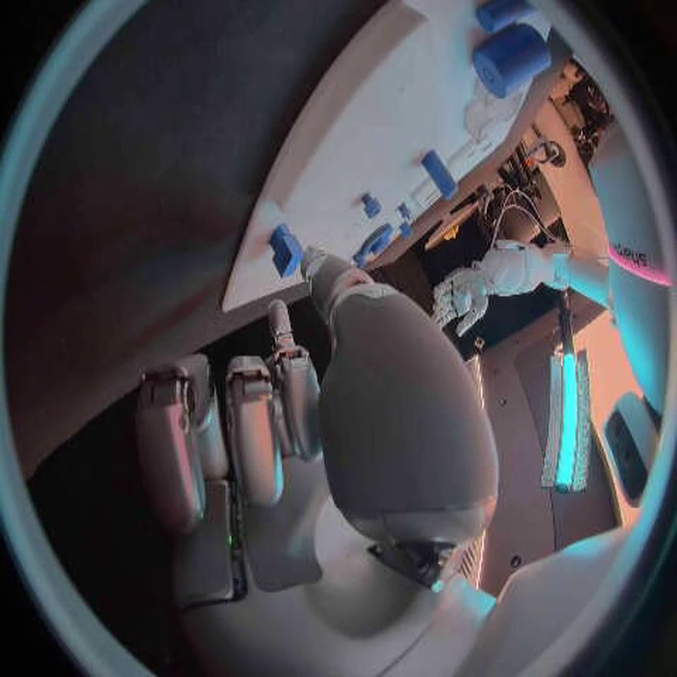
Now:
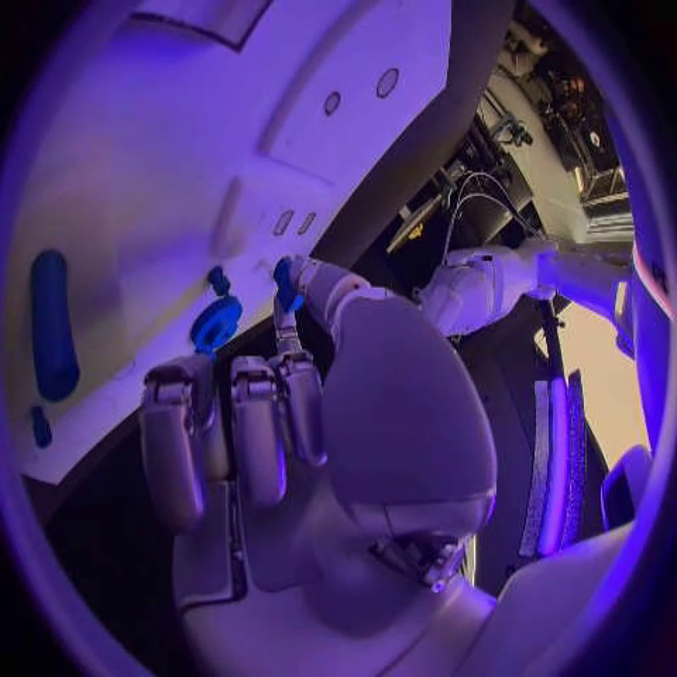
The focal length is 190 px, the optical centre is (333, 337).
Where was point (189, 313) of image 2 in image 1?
[377, 225]
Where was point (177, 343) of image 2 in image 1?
[358, 242]
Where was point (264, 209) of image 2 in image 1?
[431, 187]
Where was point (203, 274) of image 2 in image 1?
[398, 205]
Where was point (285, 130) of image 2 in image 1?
[455, 161]
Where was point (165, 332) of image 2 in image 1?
[367, 228]
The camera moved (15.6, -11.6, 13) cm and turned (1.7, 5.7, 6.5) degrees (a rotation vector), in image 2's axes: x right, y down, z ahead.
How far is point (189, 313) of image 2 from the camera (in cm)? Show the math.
In image 1: (377, 225)
Lens distortion: too large to triangulate
Estimated depth: about 14.4 cm
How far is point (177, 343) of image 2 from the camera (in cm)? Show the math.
In image 1: (358, 242)
Lens distortion: too large to triangulate
Estimated depth: about 15.4 cm
